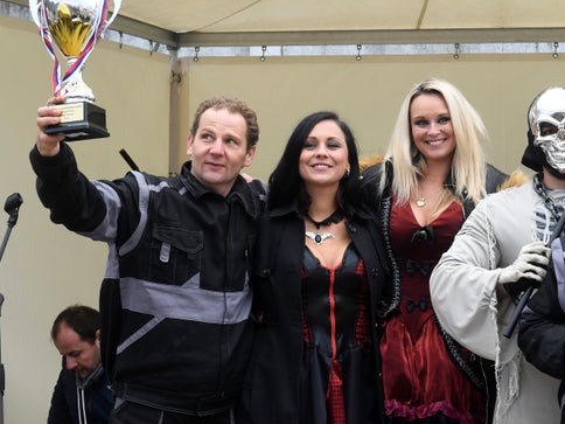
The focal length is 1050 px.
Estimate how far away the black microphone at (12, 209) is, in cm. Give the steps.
Opposite edges: (18, 192), (8, 225)
Physical size parallel to the image plane ≈ 11.3 cm
Size in pixels = √((18 − 8)² + (225 − 192)²) = 34 px
Distance = focal length × physical size ÷ size in pixels = 1050 × 11.3 ÷ 34 = 349.0 cm
